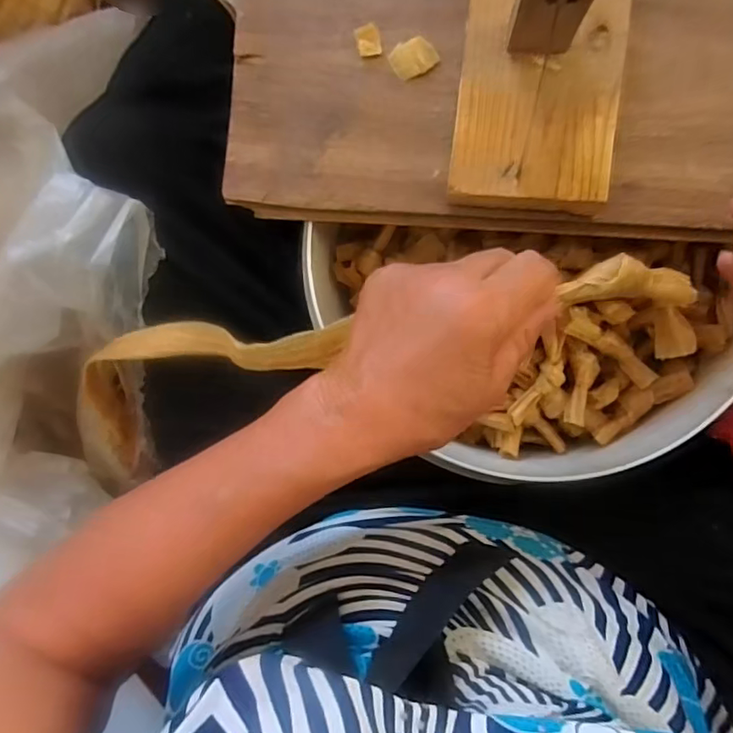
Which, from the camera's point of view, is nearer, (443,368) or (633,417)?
(443,368)

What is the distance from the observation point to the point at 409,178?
338mm

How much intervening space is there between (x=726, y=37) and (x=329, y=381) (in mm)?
308

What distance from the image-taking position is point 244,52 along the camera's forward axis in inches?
13.75

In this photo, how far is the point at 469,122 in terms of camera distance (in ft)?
1.034

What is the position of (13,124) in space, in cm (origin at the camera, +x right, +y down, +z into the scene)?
(-24.2, -16.6, 37.8)

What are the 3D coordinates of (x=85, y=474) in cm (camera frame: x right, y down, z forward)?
(-24.3, 9.4, 47.9)

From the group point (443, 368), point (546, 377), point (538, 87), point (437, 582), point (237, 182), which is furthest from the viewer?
point (546, 377)

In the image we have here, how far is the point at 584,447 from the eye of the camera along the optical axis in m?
0.406

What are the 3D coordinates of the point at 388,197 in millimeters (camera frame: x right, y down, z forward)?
(14, -104, 340)

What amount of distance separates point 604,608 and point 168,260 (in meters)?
0.351

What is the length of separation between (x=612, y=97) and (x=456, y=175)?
0.095 metres

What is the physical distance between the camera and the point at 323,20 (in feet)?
1.127

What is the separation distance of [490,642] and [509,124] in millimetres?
271

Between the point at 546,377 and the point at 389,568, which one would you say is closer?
the point at 389,568

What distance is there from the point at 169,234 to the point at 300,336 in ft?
0.539

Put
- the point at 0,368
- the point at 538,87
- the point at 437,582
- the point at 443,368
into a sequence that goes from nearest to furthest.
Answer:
the point at 443,368, the point at 437,582, the point at 538,87, the point at 0,368

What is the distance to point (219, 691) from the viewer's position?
0.704 ft

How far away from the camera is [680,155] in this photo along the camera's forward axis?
321mm

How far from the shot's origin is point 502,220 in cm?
33.9

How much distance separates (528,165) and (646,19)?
117mm

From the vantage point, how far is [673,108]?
1.058ft

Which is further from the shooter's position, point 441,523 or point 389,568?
point 441,523
